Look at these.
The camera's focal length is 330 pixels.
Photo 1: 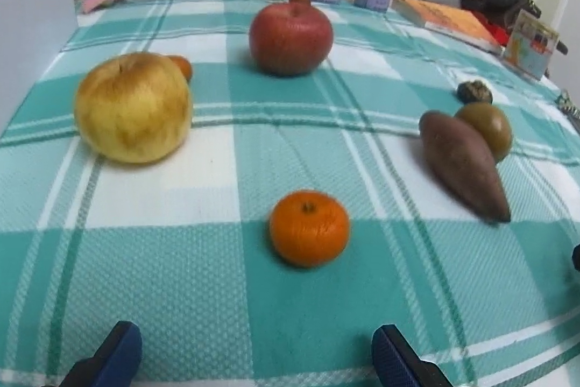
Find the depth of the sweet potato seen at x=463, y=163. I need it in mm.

The depth is 163 millimetres.

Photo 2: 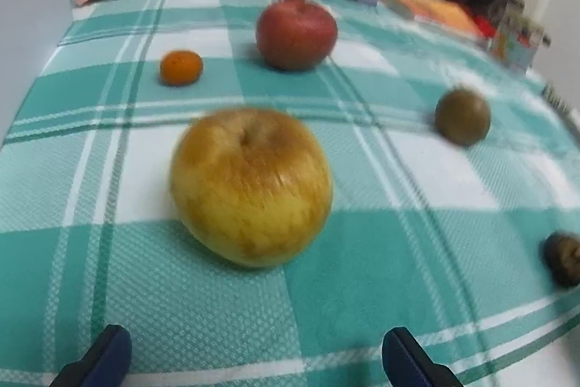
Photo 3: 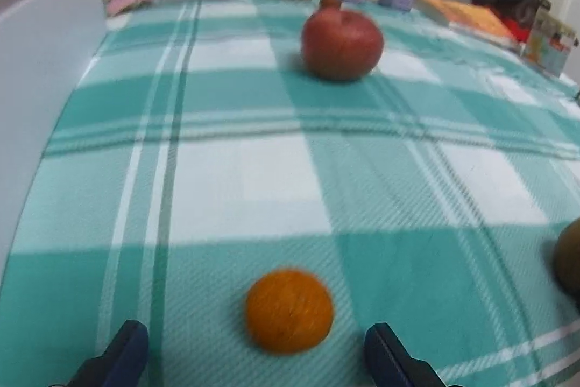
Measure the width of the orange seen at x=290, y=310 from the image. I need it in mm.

Around 32 millimetres, I'd say.

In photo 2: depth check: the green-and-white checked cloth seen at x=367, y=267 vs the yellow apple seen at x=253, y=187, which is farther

Probably the green-and-white checked cloth.

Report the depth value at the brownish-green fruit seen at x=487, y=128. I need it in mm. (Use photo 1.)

I'd say 175 millimetres.

